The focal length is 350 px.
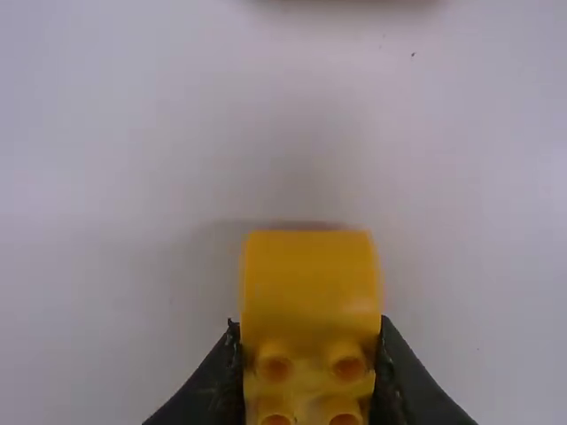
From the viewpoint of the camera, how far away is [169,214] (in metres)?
0.098

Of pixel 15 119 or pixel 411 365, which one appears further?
pixel 15 119

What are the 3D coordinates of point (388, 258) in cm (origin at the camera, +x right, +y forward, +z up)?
(2.8, 10.0, -1.2)

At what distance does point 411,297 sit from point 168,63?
0.094m

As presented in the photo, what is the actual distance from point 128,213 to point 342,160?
6.2 cm

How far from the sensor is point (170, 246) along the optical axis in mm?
101

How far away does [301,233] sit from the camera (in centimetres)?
8.9

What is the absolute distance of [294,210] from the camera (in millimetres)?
97

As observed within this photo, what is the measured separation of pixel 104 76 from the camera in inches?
3.54

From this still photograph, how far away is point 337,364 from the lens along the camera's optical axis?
0.077 metres

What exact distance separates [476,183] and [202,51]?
0.265 feet

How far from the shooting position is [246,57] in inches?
3.47

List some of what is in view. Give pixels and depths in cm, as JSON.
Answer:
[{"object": "yellow block", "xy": [310, 279], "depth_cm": 7.7}]

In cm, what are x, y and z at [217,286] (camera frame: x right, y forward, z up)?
(-2.2, 10.3, -2.1)

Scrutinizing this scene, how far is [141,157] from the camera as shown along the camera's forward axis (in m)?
0.095

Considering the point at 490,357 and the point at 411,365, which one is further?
the point at 490,357

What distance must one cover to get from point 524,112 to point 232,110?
0.252 feet
